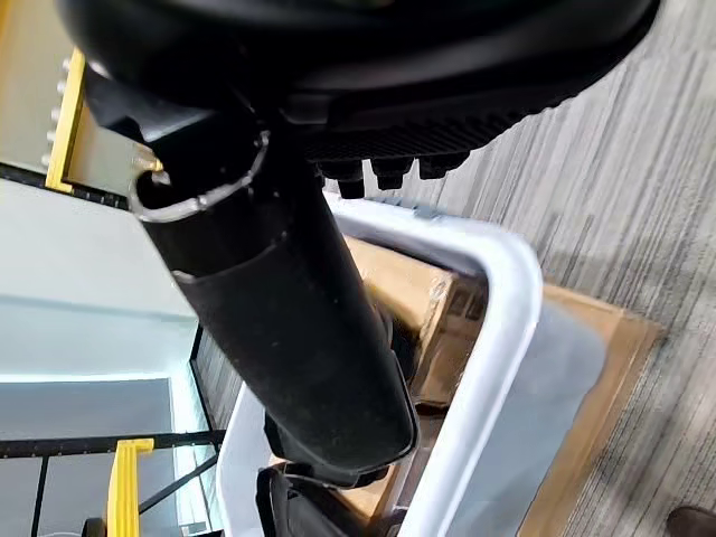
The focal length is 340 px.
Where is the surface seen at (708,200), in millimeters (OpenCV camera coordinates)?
(529, -116, 502)

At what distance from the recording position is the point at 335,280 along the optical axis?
0.231 feet

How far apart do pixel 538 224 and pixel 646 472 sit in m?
0.459

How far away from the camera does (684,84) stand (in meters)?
0.557

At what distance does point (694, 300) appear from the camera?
49.2cm

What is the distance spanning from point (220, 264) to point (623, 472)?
2.267 feet

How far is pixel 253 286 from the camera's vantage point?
0.063 m

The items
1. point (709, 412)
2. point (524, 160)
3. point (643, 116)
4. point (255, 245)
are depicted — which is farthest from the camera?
point (524, 160)

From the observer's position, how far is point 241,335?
68 millimetres

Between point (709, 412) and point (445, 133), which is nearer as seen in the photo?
point (445, 133)

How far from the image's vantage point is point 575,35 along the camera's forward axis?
4.7cm

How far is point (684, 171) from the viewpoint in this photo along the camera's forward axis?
1.751ft

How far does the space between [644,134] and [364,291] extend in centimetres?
76.0

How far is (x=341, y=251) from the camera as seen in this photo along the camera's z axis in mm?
73

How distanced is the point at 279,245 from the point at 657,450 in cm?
67.2

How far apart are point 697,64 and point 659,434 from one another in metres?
0.598

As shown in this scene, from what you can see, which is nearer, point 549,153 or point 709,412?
point 709,412

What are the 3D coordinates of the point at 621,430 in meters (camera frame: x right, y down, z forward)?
(0.413, 0.237, 0.526)

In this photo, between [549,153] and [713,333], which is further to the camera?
[549,153]

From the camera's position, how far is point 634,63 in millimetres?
628

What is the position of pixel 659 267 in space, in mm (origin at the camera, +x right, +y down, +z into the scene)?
(480, -16, 535)

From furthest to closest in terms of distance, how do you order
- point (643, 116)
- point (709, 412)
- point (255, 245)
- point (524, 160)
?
point (524, 160), point (643, 116), point (709, 412), point (255, 245)
